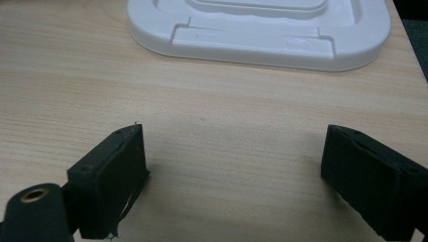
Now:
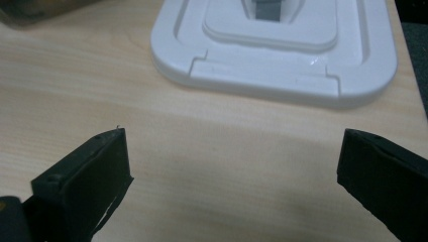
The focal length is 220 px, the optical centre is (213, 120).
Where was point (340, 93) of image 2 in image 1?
[335, 53]
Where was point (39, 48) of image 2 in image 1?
[0, 24]
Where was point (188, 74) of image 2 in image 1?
[170, 41]
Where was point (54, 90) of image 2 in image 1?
[17, 67]
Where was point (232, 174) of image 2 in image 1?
[224, 144]
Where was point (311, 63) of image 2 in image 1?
[302, 26]
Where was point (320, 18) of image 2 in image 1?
out of view
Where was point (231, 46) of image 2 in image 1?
[216, 15]
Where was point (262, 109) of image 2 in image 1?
[253, 76]
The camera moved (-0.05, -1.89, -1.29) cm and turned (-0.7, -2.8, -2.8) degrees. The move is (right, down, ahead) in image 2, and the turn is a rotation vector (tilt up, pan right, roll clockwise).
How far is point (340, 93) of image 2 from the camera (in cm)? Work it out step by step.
Match in image 1: (335, 53)
Lens distortion: small
Corrected for the turn = (335, 53) rotated by (0.7, 2.8, 2.8) degrees = (353, 55)
Shift in y = 55 - 93 = -38 px
Pixels from centre = 55 - 120 = -65 px
Depth = (focal length × move down - pixels from centre × move ahead) / shift = (220 × (-1.89) - (-65) × (-1.29)) / (-38) = (-415.8 - 83.85) / (-38) = -499.65 / (-38) = 13.1 cm
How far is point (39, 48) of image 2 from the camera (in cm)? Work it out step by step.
Match in image 1: (0, 24)
Lens distortion: small
Corrected for the turn = (0, 24) rotated by (0.7, 2.8, 2.8) degrees = (24, 15)
Shift in y = 15 - 48 = -33 px
Pixels from centre = 15 - 120 = -105 px
Depth = (focal length × move down - pixels from centre × move ahead) / shift = (220 × (-1.89) - (-105) × (-1.29)) / (-33) = (-415.8 - 135.45) / (-33) = -551.25 / (-33) = 16.7 cm
